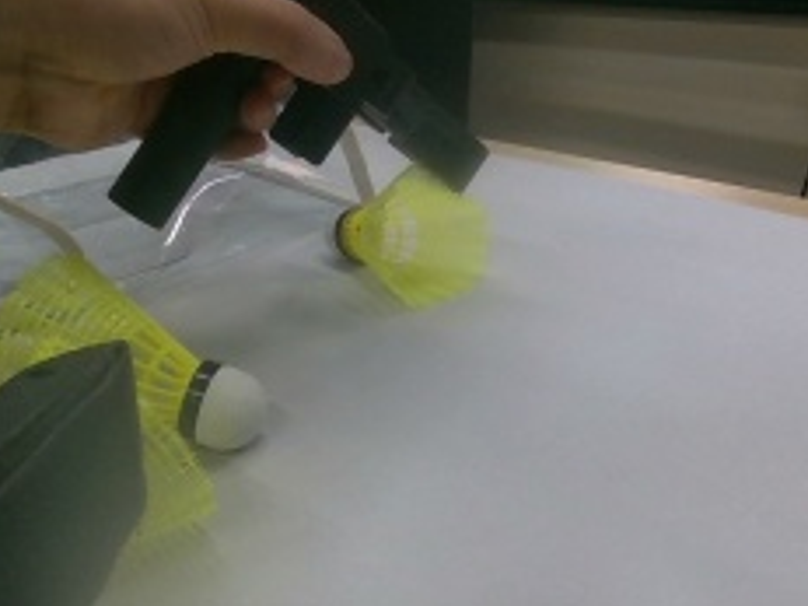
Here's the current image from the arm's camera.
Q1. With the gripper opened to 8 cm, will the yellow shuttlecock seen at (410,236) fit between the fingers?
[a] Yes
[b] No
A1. [a]

